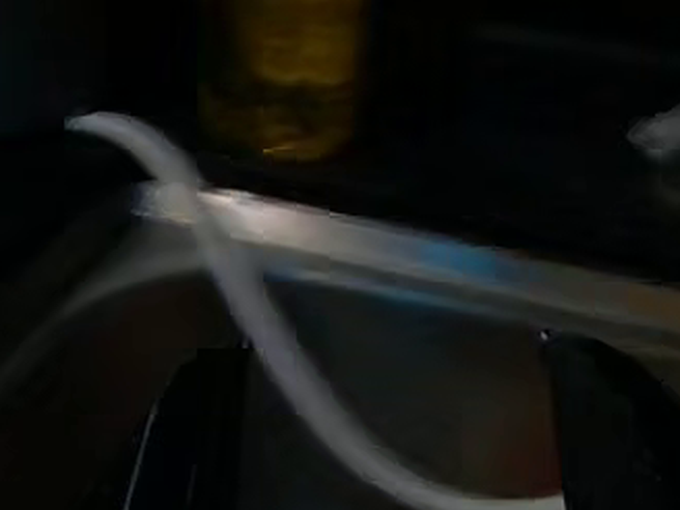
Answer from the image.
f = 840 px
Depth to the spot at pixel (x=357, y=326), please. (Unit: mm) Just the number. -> 373
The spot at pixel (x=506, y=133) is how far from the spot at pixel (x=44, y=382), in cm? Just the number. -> 24.2
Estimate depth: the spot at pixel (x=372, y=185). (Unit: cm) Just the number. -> 38.3
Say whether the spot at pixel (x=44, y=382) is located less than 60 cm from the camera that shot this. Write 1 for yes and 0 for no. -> 1
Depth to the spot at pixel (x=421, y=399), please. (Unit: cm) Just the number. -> 38.2
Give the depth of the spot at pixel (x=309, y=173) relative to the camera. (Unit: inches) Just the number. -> 15.3
